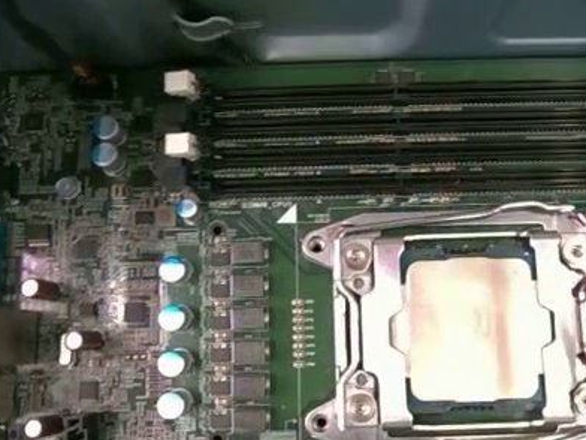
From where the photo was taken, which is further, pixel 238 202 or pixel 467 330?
pixel 238 202

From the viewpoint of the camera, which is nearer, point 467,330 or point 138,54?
point 467,330

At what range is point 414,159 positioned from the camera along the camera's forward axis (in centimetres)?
19.2

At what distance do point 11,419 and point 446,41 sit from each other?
183 mm

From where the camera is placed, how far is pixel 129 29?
0.19 metres

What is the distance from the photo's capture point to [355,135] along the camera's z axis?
0.645 feet

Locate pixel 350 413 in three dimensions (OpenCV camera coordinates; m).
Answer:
(0.017, 0.059, 0.175)

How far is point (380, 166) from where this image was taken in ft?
0.64

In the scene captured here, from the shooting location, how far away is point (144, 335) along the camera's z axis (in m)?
0.19

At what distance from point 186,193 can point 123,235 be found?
25 mm

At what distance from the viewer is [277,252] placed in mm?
192

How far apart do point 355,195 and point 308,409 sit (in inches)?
2.74

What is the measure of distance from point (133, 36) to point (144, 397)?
0.370ft

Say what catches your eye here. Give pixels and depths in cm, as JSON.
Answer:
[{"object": "cpu cover", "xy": [369, 327], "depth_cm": 17.9}]

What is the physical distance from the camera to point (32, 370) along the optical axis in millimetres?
190

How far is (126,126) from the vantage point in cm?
20.4

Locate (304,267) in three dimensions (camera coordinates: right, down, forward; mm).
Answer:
(4, 15, 190)
